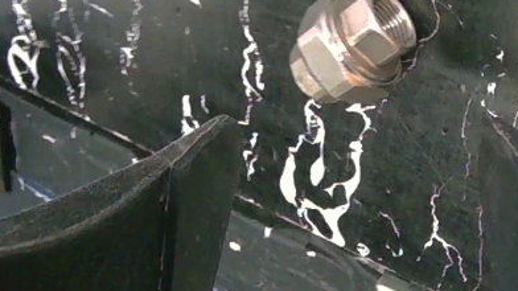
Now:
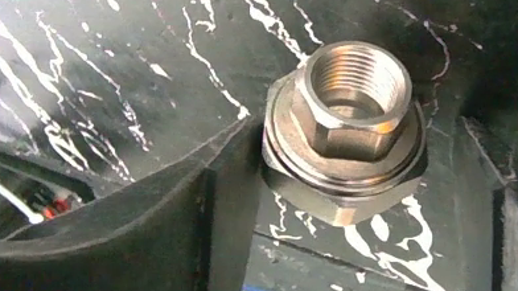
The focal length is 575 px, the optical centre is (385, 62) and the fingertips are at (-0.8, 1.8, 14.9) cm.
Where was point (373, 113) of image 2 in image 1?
[392, 37]
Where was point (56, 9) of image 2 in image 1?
out of view
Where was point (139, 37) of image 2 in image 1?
out of view
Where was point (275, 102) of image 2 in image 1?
[332, 9]
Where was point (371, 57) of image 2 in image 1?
[398, 7]
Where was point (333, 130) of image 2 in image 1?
[368, 30]
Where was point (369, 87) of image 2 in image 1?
[394, 23]
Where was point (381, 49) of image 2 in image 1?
[402, 6]
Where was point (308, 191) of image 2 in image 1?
[334, 65]
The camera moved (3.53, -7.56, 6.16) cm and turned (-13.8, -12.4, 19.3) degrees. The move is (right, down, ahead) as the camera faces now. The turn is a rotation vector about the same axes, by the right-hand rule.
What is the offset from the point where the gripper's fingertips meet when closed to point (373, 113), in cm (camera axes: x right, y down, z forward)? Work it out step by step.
Match in image 1: (392, 37)
Lens distortion: small
Corrected for the turn = (392, 37) rotated by (13.8, 12.4, -19.3) degrees = (486, -129)
Parallax in y = -129 − 113 = -242 px
Pixels from centre = -129 − 62 = -191 px
Depth = (focal length × move down − pixels from centre × move ahead) ÷ parallax = (575 × (-7.56) − (-191) × 6.16) ÷ (-242) = (-4347 − (-1176.56)) ÷ (-242) = -3170.44 ÷ (-242) = 13.1 cm
Right of the camera = (x − centre x) × depth ÷ focal length = (373 − 385) × 13.1 ÷ 575 = -0.3 cm
Down from the camera = (y − centre y) × depth ÷ focal length = (113 − 62) × 13.1 ÷ 575 = 1.2 cm
From the fingertips = (right, down, depth) − fingertips = (-0.3, 1.2, 13.1) − (-0.8, 1.8, 14.9) = (0.5, -0.6, -1.8) cm
Is that point where the fingertips would close? maybe
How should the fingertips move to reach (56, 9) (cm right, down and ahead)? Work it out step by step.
Match in image 1: out of view, so can't triangulate
Depth by eye ≈ 21.7 cm
Right of the camera ≈ -12.6 cm
Down from the camera ≈ -2.0 cm
From the fingertips = (right, down, depth) − fingertips = (-12.6, -2.0, 21.7) − (-0.8, 1.8, 14.9) = (-11.8, -3.8, 6.8) cm
Is that point where the fingertips would close? no
